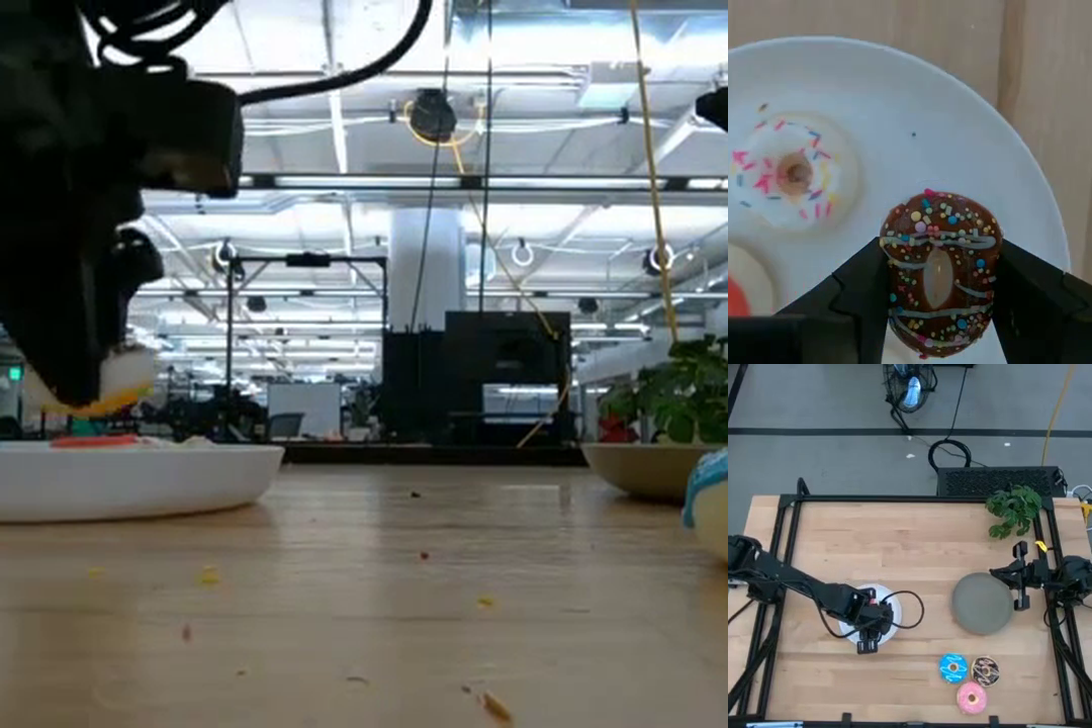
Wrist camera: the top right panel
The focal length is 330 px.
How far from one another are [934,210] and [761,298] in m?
0.085

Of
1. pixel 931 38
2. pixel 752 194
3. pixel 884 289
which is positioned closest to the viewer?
pixel 884 289

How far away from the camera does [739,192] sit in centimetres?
11.7

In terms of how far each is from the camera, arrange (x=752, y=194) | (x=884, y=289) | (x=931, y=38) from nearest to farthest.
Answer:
(x=884, y=289)
(x=752, y=194)
(x=931, y=38)

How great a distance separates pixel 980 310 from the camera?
0.087 meters

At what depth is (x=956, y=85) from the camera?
12.1 centimetres

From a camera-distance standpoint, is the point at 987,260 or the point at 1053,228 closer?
the point at 987,260

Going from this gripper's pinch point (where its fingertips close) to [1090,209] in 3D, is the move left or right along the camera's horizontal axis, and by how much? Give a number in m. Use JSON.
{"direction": "right", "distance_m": 0.074}

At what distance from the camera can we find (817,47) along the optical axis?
0.120 meters

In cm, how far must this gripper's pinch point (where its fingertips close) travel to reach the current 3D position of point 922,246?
2.5

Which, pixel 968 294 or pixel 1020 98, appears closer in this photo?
pixel 968 294

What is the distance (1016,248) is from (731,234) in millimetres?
115

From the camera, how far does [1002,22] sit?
141mm

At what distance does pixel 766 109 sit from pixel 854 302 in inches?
4.04

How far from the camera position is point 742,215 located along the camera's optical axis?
0.448 feet

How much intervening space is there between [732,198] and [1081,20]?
168 millimetres

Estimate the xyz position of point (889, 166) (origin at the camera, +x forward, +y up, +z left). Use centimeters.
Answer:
(14.0, 0.7, 0.9)

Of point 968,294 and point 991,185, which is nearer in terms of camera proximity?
point 968,294

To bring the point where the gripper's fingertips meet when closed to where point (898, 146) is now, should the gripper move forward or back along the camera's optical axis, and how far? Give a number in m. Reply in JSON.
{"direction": "forward", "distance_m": 0.030}

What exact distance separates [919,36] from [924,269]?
10.1cm

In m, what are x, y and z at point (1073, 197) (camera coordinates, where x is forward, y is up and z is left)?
(0.148, -0.007, -0.073)

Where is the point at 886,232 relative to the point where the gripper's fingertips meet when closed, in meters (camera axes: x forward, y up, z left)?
(-0.020, 0.006, 0.014)

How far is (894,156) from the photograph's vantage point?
5.51 inches

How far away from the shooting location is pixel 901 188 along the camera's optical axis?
0.461ft

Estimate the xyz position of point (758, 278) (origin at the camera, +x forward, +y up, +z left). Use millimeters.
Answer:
(128, -38, 61)

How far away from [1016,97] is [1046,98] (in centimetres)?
1.3

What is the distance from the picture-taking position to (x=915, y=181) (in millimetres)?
141
